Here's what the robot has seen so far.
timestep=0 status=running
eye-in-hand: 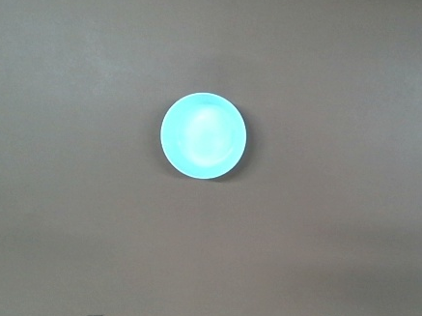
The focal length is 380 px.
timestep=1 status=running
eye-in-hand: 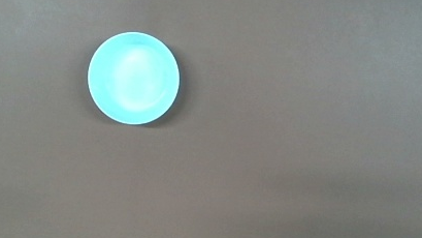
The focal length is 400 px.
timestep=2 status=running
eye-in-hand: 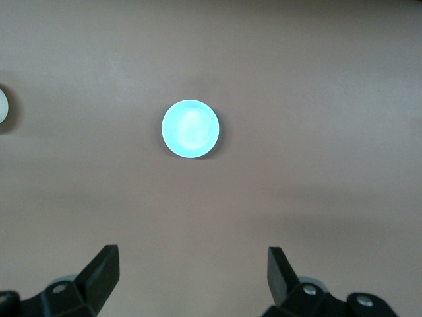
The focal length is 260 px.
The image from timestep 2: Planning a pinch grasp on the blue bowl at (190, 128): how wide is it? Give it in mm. About 124 mm
